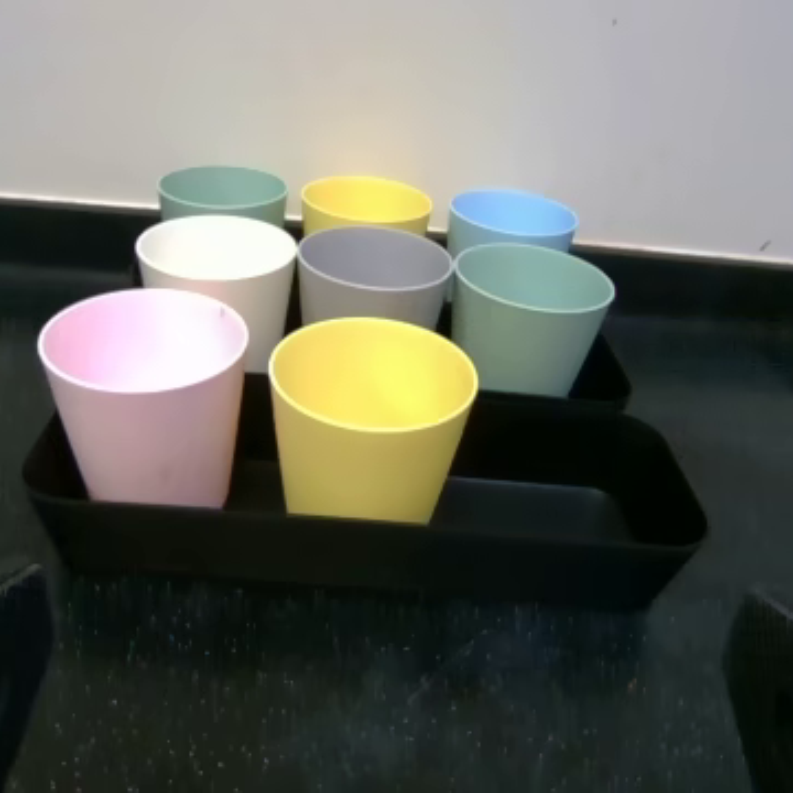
Can I get the width of the pink cup seen at (x=139, y=344)? 0.067 meters.
Need the farther of the green cup seen at (x=208, y=188) and the tray seen at (x=571, y=518) from the camera. The green cup.
Say the depth of the pink cup seen at (x=139, y=344). 0.294 meters.
Tell me how far it is between the tray seen at (x=571, y=518) and the green cup seen at (x=208, y=188). 0.270 meters.
